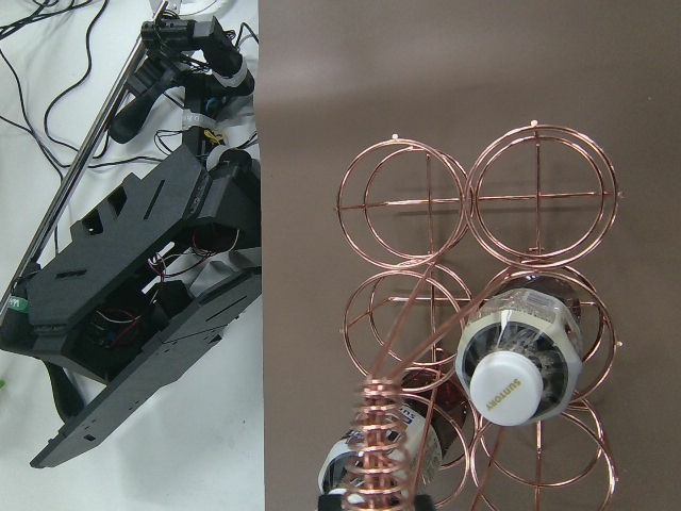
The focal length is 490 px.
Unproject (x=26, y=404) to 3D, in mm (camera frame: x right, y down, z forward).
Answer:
(-495, 229, 775)

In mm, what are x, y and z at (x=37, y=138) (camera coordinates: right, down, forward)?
(-460, -181, 749)

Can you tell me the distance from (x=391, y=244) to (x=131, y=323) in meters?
0.326

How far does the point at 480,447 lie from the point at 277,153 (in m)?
0.338

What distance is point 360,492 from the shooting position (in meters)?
0.215

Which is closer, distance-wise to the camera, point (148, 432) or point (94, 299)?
point (94, 299)

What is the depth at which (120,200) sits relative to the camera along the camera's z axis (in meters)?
0.571

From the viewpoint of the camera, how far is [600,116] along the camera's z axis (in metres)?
0.398

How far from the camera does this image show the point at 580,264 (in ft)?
1.337

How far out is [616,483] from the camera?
1.318ft

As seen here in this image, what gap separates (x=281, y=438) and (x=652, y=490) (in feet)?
1.092

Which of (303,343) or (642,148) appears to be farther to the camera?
(303,343)

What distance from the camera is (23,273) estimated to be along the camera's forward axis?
67.0cm

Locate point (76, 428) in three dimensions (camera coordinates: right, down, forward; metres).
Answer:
(-0.295, 0.190, 0.550)

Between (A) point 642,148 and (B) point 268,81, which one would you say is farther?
(B) point 268,81

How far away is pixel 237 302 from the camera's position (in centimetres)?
55.2

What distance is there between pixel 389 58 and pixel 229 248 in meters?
0.276

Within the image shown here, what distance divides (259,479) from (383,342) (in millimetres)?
290

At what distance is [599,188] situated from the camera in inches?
15.78

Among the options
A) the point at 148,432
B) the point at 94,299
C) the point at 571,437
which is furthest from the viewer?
the point at 148,432

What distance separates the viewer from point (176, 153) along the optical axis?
1.804 ft

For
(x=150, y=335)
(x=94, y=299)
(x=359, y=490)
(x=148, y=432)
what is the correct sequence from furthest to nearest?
(x=148, y=432) > (x=150, y=335) > (x=94, y=299) > (x=359, y=490)

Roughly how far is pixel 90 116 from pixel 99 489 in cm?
54.0
